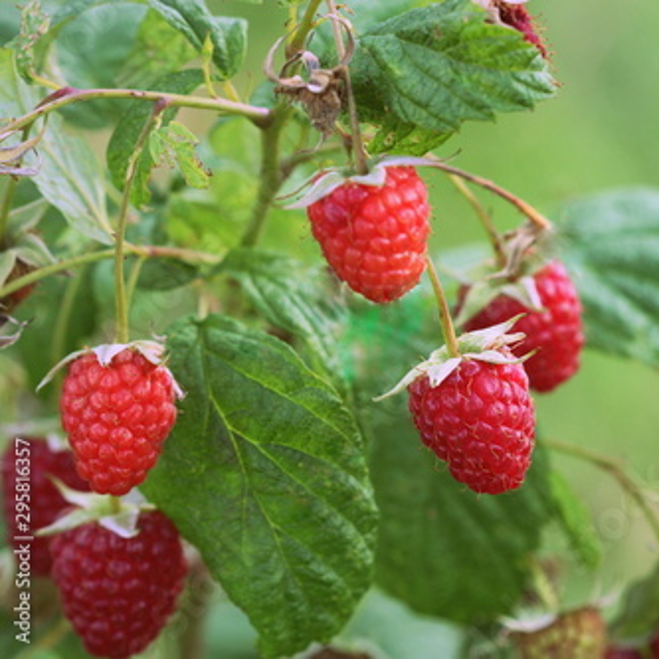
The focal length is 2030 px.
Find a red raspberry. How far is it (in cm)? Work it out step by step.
Position in the image: (117, 418)
Endpoints: (111, 493), (123, 351)
Size in pixels = √((123 - 111)² + (493 - 351)²) = 143 px
Actual size ≈ 2.0 cm
Depth = focal length · actual size / size in pixels = 2030 · 2.0 / 143 = 28.4 cm
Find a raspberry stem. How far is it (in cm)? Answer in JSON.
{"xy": [622, 481], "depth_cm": 38.6}
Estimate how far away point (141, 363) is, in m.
0.29
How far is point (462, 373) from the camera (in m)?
0.30
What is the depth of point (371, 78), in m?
0.29
